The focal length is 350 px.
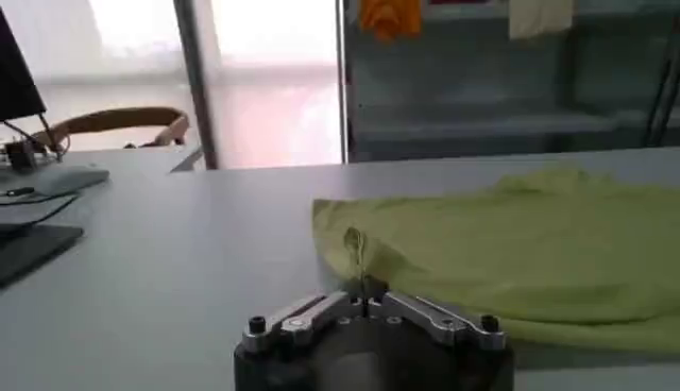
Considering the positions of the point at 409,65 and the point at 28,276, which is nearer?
the point at 28,276

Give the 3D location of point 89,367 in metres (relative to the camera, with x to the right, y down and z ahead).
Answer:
(-0.180, 0.120, 0.249)

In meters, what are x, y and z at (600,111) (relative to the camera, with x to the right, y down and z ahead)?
(0.943, -0.323, 1.262)

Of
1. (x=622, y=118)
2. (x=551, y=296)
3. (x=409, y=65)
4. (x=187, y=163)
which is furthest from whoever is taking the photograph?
(x=409, y=65)

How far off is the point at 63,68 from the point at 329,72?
49.74 inches

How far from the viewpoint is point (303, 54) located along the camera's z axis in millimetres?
1588

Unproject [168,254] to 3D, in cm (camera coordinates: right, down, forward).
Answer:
(-19.0, 6.0, 38.4)

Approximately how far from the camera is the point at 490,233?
370mm

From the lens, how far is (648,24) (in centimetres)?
132.9

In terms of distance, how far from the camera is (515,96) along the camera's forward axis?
1486 mm

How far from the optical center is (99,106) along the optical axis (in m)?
1.717

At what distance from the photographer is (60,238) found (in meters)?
0.404

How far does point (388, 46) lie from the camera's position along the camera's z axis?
4.570ft

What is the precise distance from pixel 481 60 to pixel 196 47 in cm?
125.7

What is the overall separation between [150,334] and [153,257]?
0.124m

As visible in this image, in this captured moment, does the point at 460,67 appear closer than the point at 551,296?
No

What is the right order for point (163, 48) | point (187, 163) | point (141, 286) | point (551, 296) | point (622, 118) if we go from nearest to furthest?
1. point (551, 296)
2. point (141, 286)
3. point (187, 163)
4. point (622, 118)
5. point (163, 48)

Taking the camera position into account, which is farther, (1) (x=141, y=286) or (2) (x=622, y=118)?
(2) (x=622, y=118)

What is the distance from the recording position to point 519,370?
0.228 metres

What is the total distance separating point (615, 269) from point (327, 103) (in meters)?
1.495

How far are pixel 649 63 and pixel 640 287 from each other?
5.244ft

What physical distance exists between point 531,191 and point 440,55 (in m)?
1.102

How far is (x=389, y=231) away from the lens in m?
0.392
